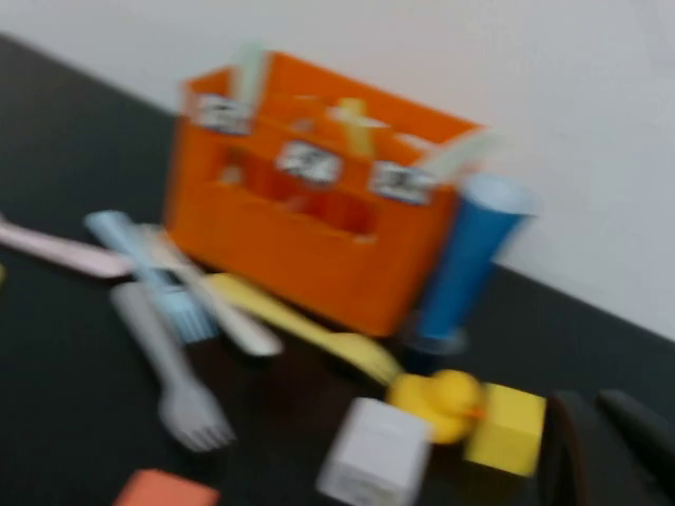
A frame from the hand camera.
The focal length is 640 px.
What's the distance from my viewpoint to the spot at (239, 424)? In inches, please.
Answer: Approx. 16.0 inches.
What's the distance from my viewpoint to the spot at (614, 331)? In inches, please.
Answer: Approx. 23.2 inches.
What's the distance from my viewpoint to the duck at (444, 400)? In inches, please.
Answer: Approx. 16.5 inches.
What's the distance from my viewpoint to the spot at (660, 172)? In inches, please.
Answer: Approx. 21.5 inches.
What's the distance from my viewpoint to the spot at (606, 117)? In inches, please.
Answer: Approx. 21.5 inches.
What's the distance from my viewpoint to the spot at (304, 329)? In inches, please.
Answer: Approx. 19.5 inches.
